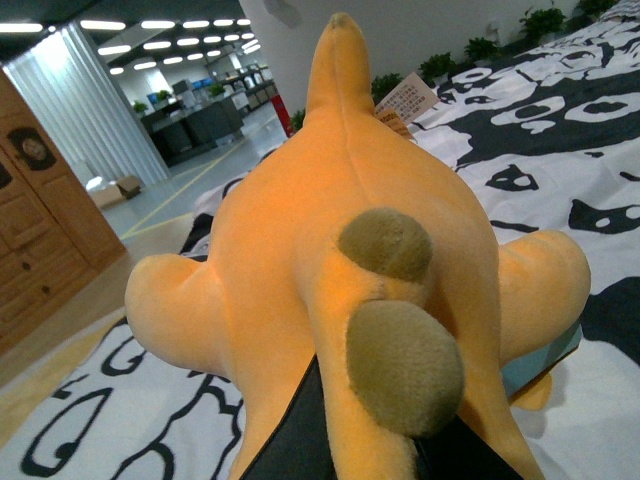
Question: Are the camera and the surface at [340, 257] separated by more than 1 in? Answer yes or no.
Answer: yes

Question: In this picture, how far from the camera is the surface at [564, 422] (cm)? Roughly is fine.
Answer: about 24 cm

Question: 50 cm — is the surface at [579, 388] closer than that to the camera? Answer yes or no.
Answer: yes

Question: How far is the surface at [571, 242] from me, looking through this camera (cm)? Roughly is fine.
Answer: about 16 cm

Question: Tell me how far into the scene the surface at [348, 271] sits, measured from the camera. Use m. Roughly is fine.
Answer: about 0.07 m

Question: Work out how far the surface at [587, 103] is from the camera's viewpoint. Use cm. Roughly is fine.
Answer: about 67 cm

